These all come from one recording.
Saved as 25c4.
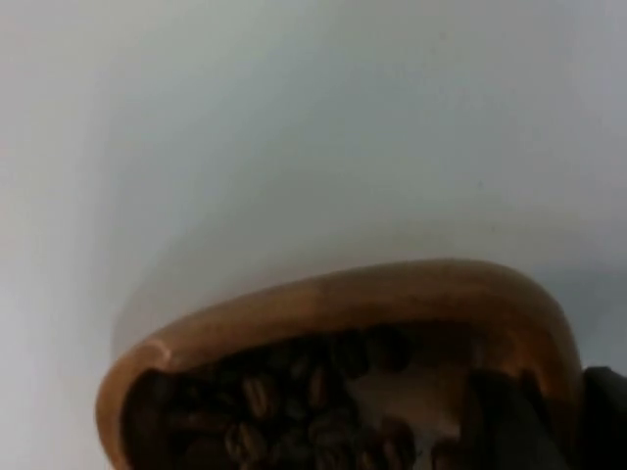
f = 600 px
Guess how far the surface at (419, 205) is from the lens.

The estimated depth of the surface at (419, 205) from the camera is 13.2 centimeters.

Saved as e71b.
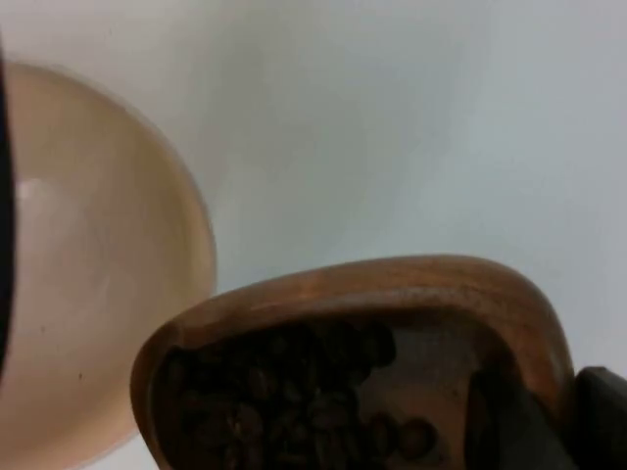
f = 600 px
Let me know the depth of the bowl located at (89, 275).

The bowl located at (89, 275) lies at roughly 29.6 centimeters from the camera.

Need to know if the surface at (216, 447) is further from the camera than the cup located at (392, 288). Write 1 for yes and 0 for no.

1

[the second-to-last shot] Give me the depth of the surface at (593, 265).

Measured from the camera, the surface at (593, 265) is 13.3 centimeters away.

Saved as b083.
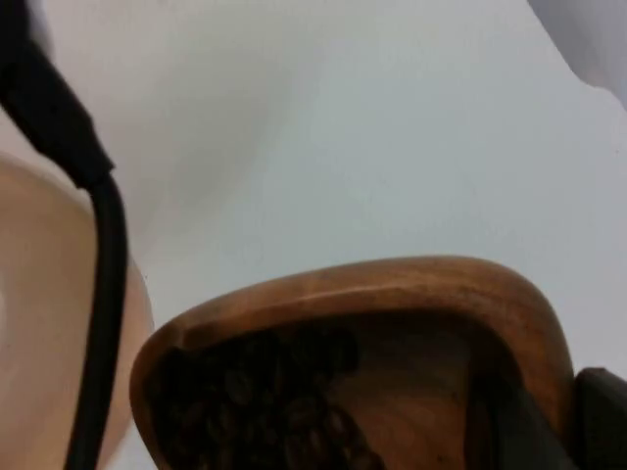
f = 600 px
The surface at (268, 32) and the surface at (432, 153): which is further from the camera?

As for the surface at (268, 32) and the surface at (432, 153), the farther away is the surface at (432, 153).

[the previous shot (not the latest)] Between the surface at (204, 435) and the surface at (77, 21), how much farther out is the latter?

The additional distance from the camera to the surface at (77, 21), beyond the surface at (204, 435), is 16.6 centimeters.

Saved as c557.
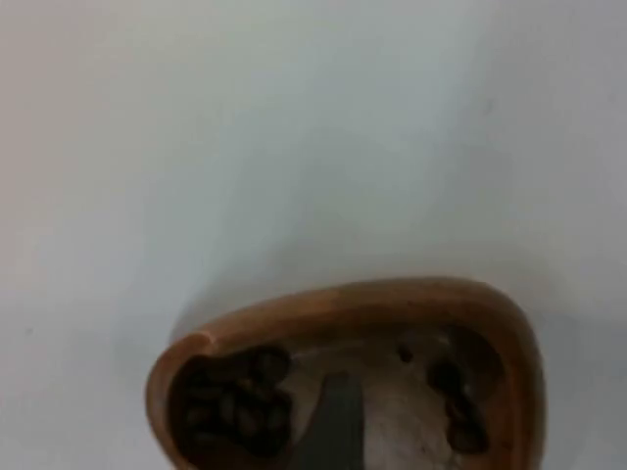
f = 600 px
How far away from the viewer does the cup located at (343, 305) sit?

In camera coordinates, the cup located at (343, 305) has a depth of 15.5 centimeters.

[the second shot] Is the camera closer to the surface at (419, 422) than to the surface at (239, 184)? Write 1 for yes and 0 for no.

1

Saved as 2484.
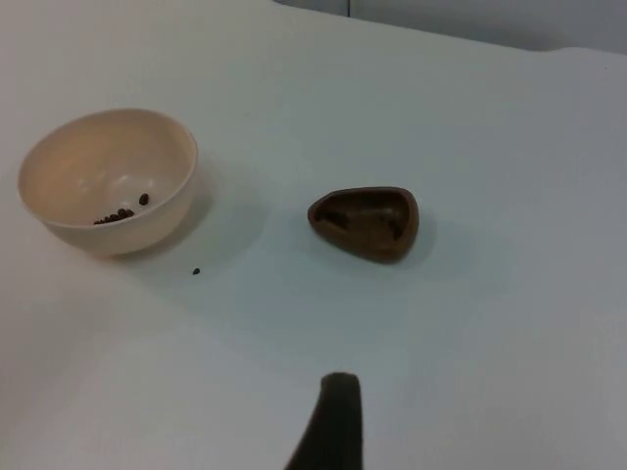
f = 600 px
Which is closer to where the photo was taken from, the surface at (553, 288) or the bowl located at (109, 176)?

Looking at the surface at (553, 288) and the bowl located at (109, 176), the camera sits closer to the surface at (553, 288).

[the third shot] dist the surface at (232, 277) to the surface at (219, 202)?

The actual distance between the surface at (232, 277) and the surface at (219, 202) is close to 4.4 centimeters.

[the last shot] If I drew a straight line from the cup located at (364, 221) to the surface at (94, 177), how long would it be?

The cup located at (364, 221) and the surface at (94, 177) are 25.2 centimeters apart.

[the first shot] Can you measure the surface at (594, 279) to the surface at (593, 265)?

The vector from the surface at (594, 279) to the surface at (593, 265) has a length of 0.3 centimeters.

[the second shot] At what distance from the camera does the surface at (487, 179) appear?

Seen from the camera, the surface at (487, 179) lies at a depth of 35.2 centimeters.

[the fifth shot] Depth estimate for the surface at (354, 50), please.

The range from the camera to the surface at (354, 50) is 72.0 centimeters.

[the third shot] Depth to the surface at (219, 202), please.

The distance from the camera to the surface at (219, 202) is 34.1 centimeters.

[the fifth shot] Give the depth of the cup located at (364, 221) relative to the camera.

Relative to the camera, the cup located at (364, 221) sits at a depth of 52.3 centimeters.

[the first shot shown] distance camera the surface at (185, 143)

From the lens, the surface at (185, 143) is about 13.0 centimeters away.

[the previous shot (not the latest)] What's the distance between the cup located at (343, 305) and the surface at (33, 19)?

Straight-line distance, the cup located at (343, 305) to the surface at (33, 19): 12.4 centimeters.

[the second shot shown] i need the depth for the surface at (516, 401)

The surface at (516, 401) lies at roughly 10.1 centimeters from the camera.

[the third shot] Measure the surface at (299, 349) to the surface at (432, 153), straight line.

The real-world distance between the surface at (299, 349) and the surface at (432, 153) is approximately 32.6 centimeters.

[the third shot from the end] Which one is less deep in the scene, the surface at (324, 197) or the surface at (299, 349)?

For the surface at (324, 197) versus the surface at (299, 349), closer to the camera is the surface at (299, 349).

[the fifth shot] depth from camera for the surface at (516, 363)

From the lens, the surface at (516, 363) is about 43.3 centimeters away.

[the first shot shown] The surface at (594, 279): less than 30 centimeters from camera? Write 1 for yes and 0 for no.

1

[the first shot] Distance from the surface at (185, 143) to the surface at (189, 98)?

The surface at (189, 98) and the surface at (185, 143) sit about 1.0 centimeters from each other.

